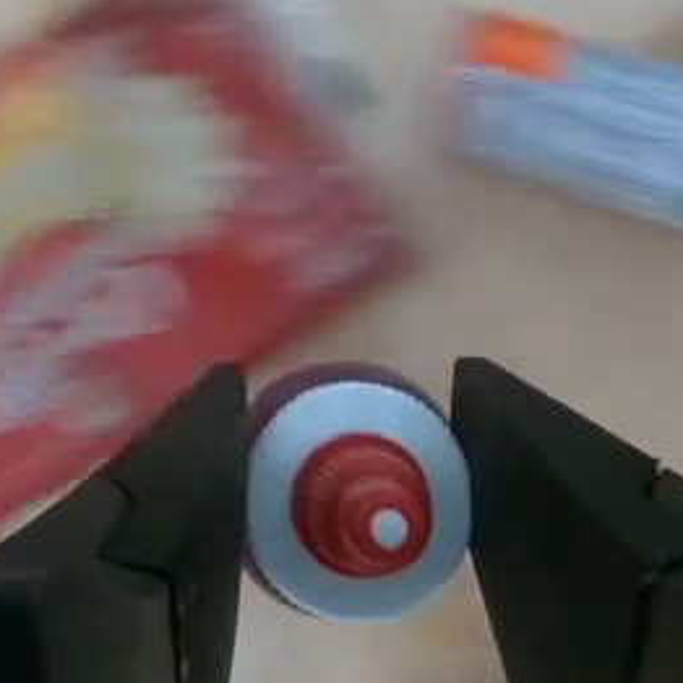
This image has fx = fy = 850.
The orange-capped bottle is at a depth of 18 cm.
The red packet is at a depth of 21 cm.
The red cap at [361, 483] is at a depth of 9 cm.
